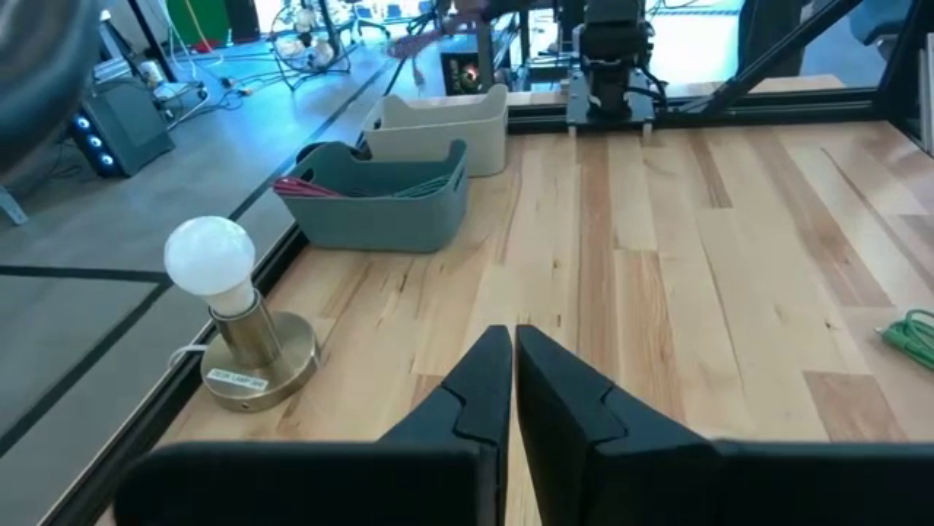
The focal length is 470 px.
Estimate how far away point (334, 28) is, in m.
3.99
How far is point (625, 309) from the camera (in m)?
0.43
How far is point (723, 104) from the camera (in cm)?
66.5
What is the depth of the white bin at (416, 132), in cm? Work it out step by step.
Physical span ≈ 18.4 cm
Edge pixels: (364, 130), (505, 130)
Span in pixels = 505 − 364 = 141 px
Depth = focal length × physical span / span in pixels = 470 × 18.4 / 141 = 61.3 cm
